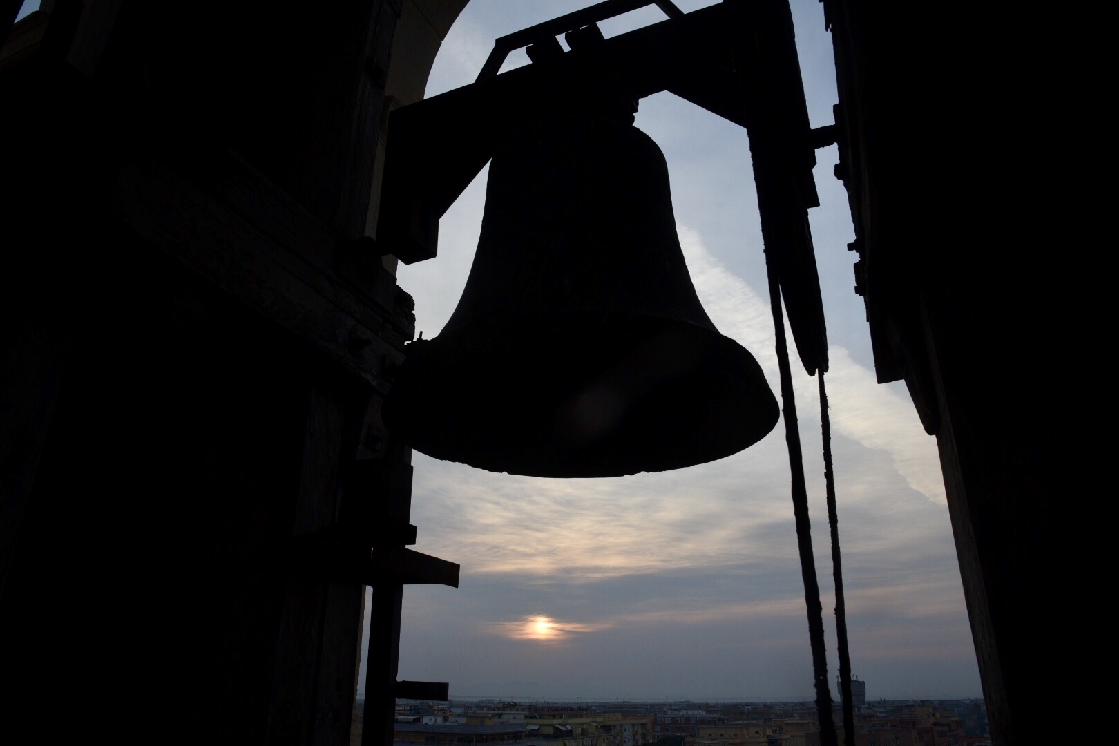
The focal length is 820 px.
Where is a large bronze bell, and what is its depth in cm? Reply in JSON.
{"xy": [579, 325], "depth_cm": 189.9}
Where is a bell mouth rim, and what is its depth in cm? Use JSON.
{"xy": [581, 395], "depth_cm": 217.7}
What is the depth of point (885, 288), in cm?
138.6
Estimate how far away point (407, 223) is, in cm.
226.8
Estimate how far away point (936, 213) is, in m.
1.356
